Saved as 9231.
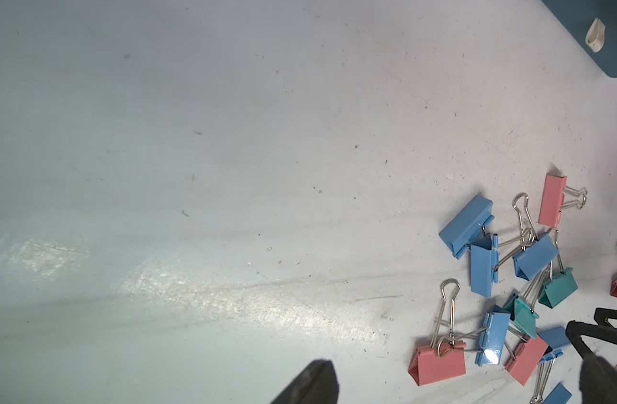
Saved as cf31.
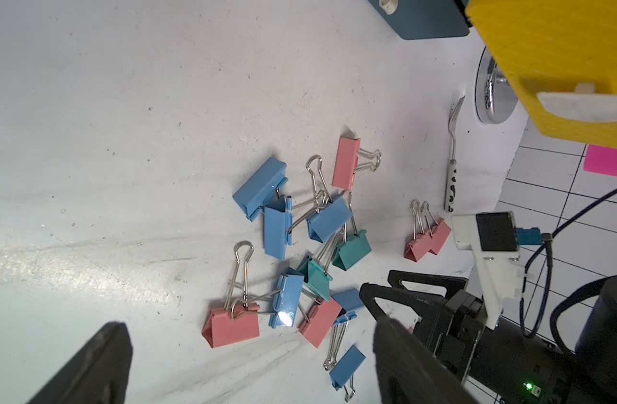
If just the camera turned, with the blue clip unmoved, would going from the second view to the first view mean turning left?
yes
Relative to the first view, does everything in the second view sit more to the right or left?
left
